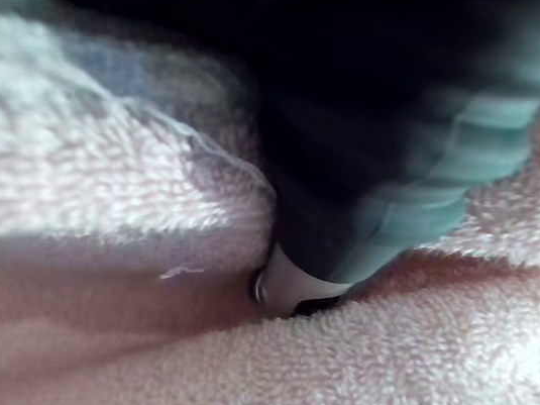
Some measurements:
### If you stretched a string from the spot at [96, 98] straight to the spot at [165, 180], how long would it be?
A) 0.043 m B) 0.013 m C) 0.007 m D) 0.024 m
D)

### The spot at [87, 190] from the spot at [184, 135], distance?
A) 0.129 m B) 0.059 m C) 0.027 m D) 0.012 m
C)

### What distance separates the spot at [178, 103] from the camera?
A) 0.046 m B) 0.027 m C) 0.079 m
C)

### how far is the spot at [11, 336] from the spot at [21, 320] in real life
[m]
0.006 m.

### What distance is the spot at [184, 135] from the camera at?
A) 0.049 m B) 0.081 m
B)

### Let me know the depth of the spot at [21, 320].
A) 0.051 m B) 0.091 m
B)

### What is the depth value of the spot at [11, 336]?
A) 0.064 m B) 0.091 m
B)

